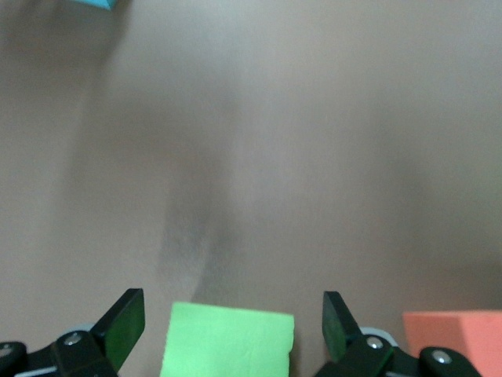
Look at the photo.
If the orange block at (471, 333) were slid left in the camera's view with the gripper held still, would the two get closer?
yes
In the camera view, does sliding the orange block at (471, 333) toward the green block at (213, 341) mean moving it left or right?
left
